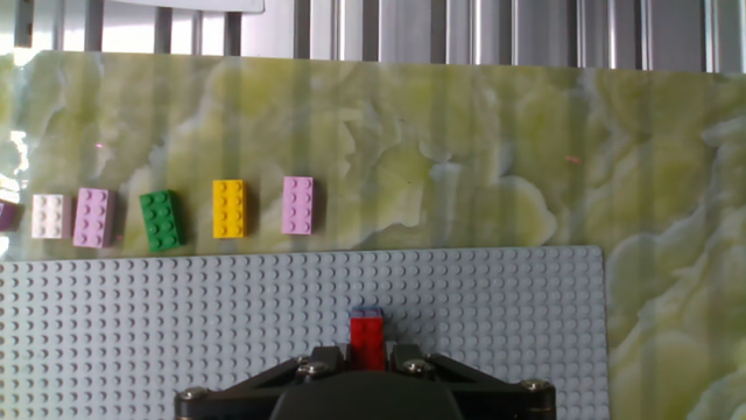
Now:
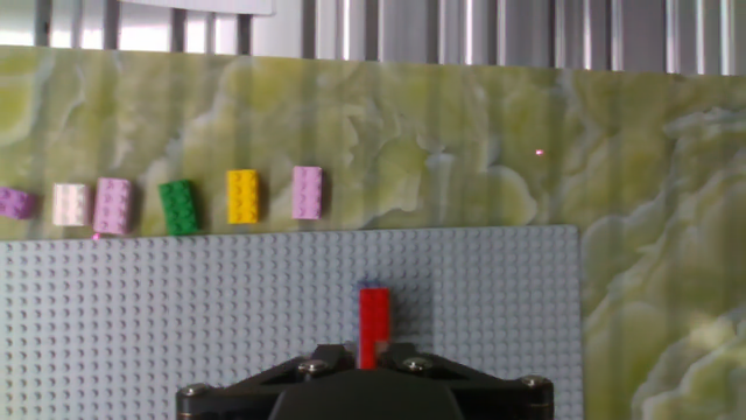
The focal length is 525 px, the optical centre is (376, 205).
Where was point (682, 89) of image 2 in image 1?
[724, 90]
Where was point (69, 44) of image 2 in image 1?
[50, 46]
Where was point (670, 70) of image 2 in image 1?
[710, 69]
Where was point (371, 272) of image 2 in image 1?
[368, 297]
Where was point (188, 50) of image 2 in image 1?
[173, 51]
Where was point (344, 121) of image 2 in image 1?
[340, 127]
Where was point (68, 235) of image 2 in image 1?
[47, 249]
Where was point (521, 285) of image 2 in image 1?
[538, 310]
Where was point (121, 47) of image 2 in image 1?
[104, 48]
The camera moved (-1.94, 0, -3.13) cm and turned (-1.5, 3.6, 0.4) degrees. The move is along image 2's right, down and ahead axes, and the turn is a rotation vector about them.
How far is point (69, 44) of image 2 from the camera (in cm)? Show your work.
Match in image 1: (50, 46)
Lens distortion: small
With the camera's turn undone = (50, 46) rotated by (1.5, -3.6, -0.4) degrees = (-2, 26)
Parallax in x = -2 - 69 = -71 px
Pixels from centre = -2 - 376 = -378 px
Depth = (focal length × move right - pixels from centre × move ahead) / parallax = (525 × (-1.94) - (-378) × (-3.13)) / (-71) = (-1018.5 - 1183.14) / (-71) = -2201.64 / (-71) = 31.0 cm
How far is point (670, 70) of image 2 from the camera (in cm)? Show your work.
Match in image 1: (710, 69)
Lens distortion: small
With the camera's turn undone = (710, 69) rotated by (1.5, -3.6, -0.4) degrees = (667, 57)
Parallax in y = 57 - 70 = -13 px
Pixels from centre = 57 - 205 = -148 px
Depth = (focal length × move down - pixels from centre × move ahead) / parallax = (525 × 0 - (-148) × (-3.13)) / (-13) = (0 - 463.24) / (-13) = -463.24 / (-13) = 35.6 cm
